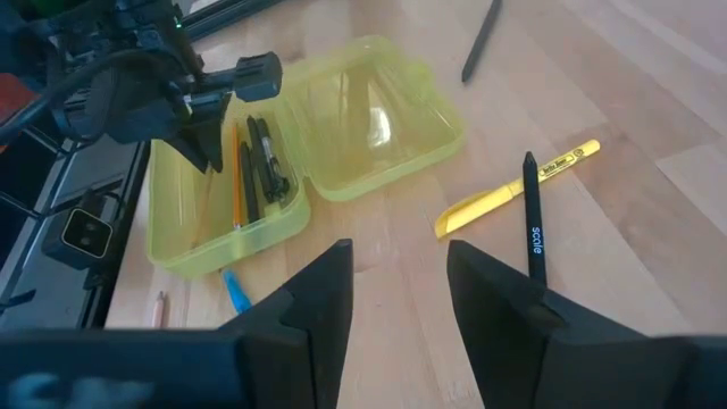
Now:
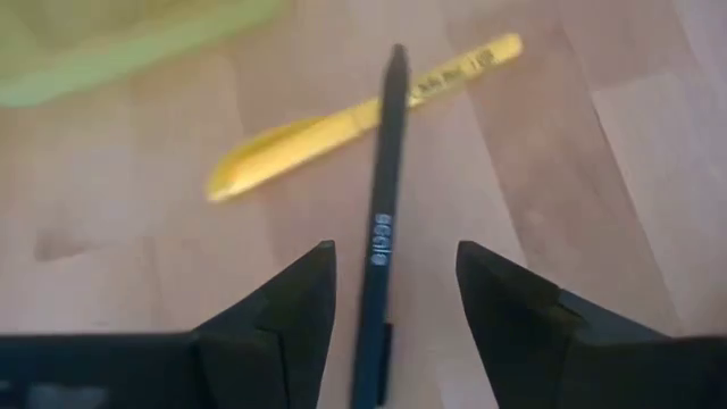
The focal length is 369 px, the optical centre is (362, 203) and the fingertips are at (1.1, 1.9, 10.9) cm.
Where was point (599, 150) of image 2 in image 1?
[671, 192]
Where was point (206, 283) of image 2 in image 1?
[435, 280]
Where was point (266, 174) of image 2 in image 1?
[464, 222]
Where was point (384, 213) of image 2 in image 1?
[536, 226]
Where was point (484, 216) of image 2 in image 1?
[600, 232]
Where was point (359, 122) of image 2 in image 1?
[512, 191]
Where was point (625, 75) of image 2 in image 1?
[675, 150]
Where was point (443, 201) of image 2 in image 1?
[571, 226]
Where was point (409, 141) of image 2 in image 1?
[543, 198]
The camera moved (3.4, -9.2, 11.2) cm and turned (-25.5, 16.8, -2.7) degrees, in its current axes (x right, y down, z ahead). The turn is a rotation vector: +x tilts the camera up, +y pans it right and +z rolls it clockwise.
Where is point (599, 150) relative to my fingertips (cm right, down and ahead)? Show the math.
Match in image 1: (671, 192)
Lens distortion: small
Without the rotation = (671, 192) rotated by (25.5, -16.8, 2.7) degrees = (543, 43)
Disparity in y = 43 - 150 = -107 px
Pixels from centre = 43 - 203 = -160 px
Depth = (focal length * move down - pixels from centre * move ahead) / disparity = (369 * (-9.2) - (-160) * 11.2) / (-107) = (-3394.8 - (-1792)) / (-107) = -1602.8 / (-107) = 15.0 cm
Right of the camera = (x - centre x) * depth / focal length = (599 - 362) * 15.0 / 369 = 9.6 cm
Down from the camera = (y - centre y) * depth / focal length = (150 - 203) * 15.0 / 369 = -2.2 cm
Offset = (right, down, depth) - fingertips = (9.6, -2.2, 15.0) - (1.1, 1.9, 10.9) = (8.5, -4.1, 4.1) cm
If I closed now, would that point be between the fingertips? no
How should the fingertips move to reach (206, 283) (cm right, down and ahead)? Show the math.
Match in image 1: (435, 280)
Lens distortion: small
Without the rotation = (435, 280) rotated by (25.5, -16.8, 2.7) degrees = (324, 113)
Disparity in y = 113 - 283 = -170 px
Pixels from centre = 113 - 203 = -90 px
Depth = (focal length * move down - pixels from centre * move ahead) / disparity = (369 * (-9.2) - (-90) * 11.2) / (-170) = (-3394.8 - (-1008)) / (-170) = -2386.8 / (-170) = 14.0 cm
Right of the camera = (x - centre x) * depth / focal length = (206 - 362) * 14.0 / 369 = -5.9 cm
Down from the camera = (y - centre y) * depth / focal length = (283 - 203) * 14.0 / 369 = 3.0 cm
Offset = (right, down, depth) - fingertips = (-5.9, 3.0, 14.0) - (1.1, 1.9, 10.9) = (-7.0, 1.1, 3.1) cm
If I closed now, would that point be between the fingertips? no
